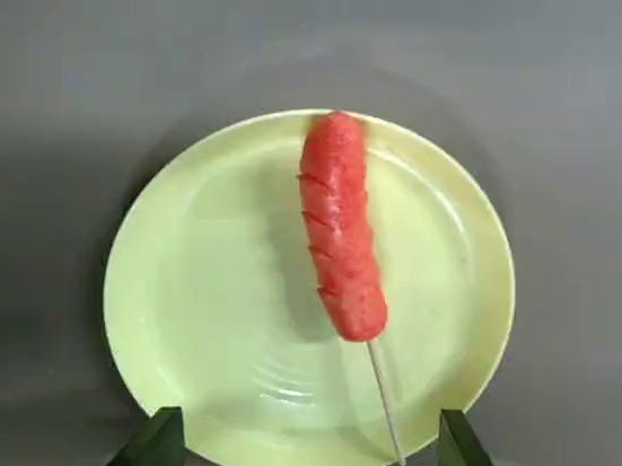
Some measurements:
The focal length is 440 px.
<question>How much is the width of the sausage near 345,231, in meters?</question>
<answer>About 0.025 meters, judging by the image.</answer>
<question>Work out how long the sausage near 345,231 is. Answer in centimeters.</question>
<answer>Best guess, 9.3 centimeters.</answer>
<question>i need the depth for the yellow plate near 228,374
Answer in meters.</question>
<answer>Estimated at 0.219 meters.</answer>
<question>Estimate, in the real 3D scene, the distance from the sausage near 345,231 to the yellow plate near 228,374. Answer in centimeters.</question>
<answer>Best guess: 9.9 centimeters.</answer>
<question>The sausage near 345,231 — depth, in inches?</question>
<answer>It's 6.9 inches away.</answer>
